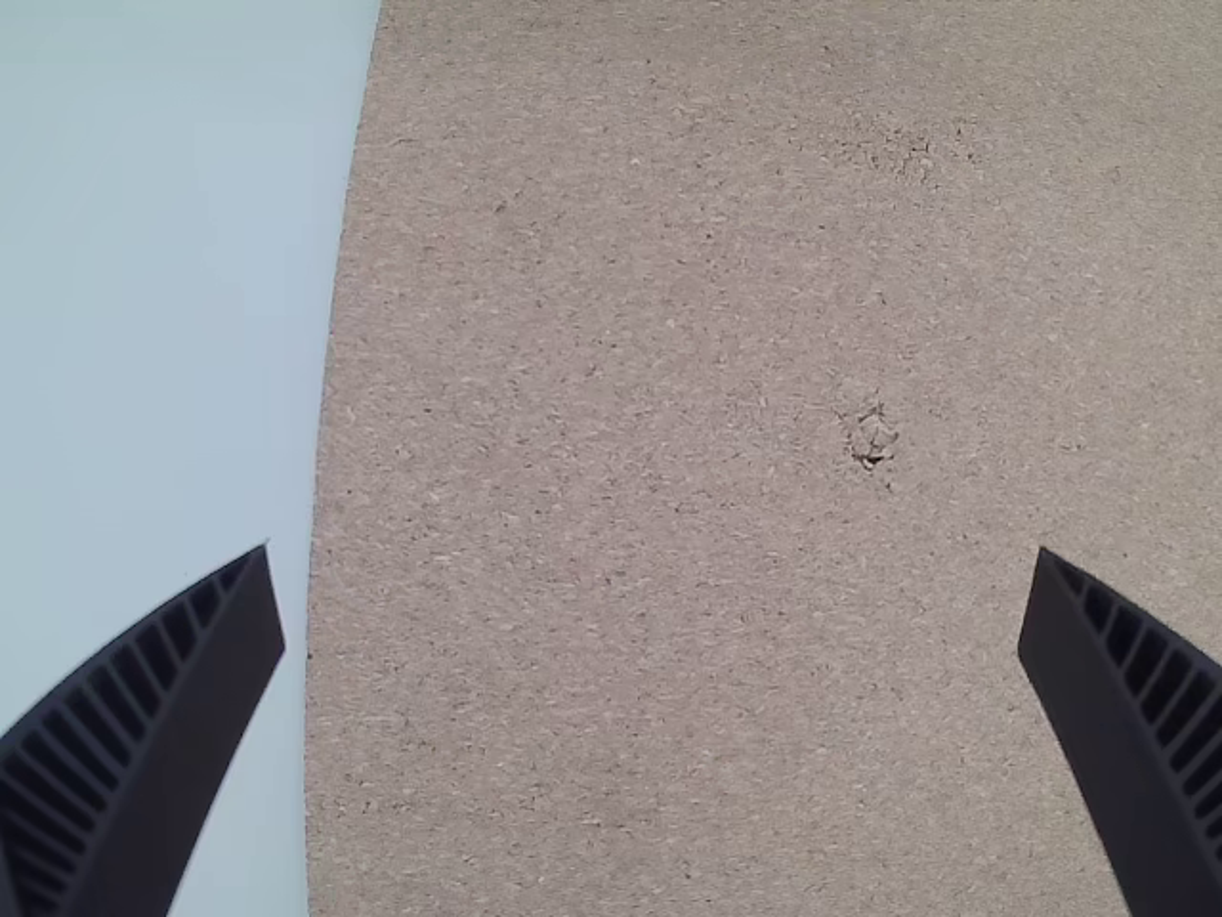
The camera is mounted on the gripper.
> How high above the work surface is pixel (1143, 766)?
It's 13.3 cm up.
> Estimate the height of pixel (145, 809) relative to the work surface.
It's 13.1 cm up.
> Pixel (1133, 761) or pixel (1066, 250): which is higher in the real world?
Pixel (1133, 761) is higher.
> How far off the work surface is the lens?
The camera is at 22.3 cm.
